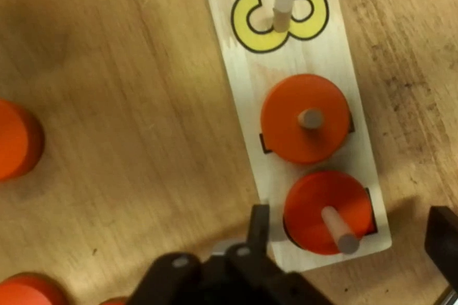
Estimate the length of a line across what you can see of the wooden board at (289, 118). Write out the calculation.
True span ≈ 5.5 cm
Opposite edges: (242, 130), (360, 101)
Apparent span = √((360 − 242)² + (130 − 101)²) = 122 px
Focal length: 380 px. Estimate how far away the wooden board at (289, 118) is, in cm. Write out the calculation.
Distance = focal length × true span / apparent span = 380 × 5.5 / 122 = 17.1 cm
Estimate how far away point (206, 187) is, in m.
0.176
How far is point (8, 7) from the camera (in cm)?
16.2
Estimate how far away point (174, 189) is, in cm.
17.6
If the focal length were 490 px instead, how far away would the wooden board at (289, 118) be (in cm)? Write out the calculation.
Distance = focal length × true span / apparent span = 490 × 5.5 / 122 = 22.1 cm
